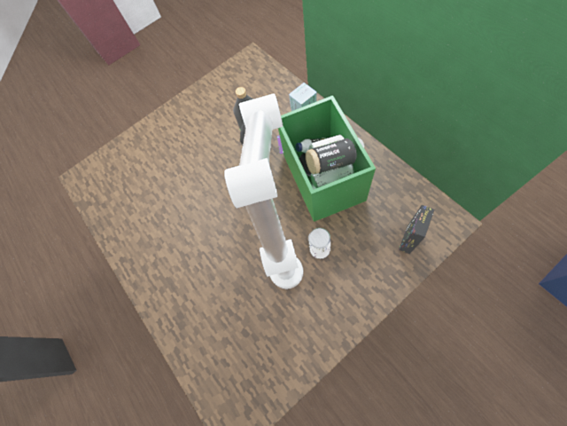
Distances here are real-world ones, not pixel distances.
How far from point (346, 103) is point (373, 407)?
158.0 cm

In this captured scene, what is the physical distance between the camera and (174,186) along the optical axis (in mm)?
1228

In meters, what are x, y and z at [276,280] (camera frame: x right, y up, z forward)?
(-0.021, -0.215, 1.002)

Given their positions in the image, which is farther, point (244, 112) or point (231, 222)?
point (231, 222)

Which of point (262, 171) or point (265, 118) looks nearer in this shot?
point (262, 171)

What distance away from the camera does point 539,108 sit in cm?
97.6

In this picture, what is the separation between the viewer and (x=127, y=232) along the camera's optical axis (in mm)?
1176

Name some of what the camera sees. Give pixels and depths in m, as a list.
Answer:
- jar (330, 156): 0.921 m
- can (331, 176): 1.016 m
- box (416, 229): 0.872 m

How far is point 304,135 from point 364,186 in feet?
1.004

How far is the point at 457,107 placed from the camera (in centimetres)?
121.5

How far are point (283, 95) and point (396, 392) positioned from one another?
4.843 feet

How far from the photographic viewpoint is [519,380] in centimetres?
148.1

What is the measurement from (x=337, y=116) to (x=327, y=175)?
0.642 ft

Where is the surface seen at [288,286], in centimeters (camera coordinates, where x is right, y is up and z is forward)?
(1.5, -23.0, 99.4)

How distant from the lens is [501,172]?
124.9 cm

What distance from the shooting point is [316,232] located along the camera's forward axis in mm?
958

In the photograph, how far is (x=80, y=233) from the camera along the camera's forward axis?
2.078m
